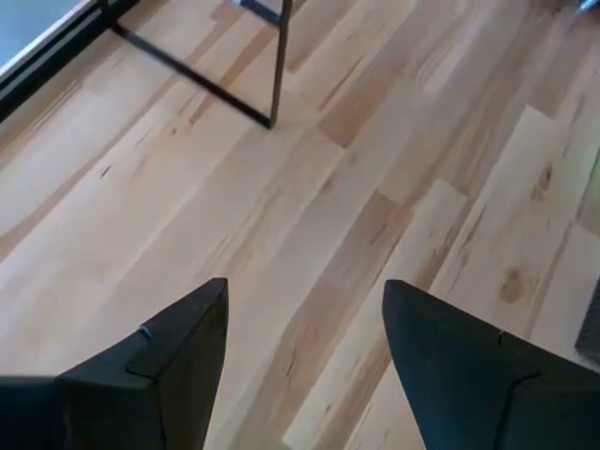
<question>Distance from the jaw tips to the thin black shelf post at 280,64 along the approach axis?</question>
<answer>Estimated 24.0 centimeters.</answer>
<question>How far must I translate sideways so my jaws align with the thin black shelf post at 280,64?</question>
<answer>Looks like 0.8 centimeters left.</answer>
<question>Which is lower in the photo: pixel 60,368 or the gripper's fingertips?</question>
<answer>In the photo, pixel 60,368 appears lower than the gripper's fingertips.</answer>
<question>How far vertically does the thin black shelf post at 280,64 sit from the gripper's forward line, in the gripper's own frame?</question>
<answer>6.8 centimeters up.</answer>
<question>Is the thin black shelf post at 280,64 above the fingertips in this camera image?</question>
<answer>Yes.</answer>
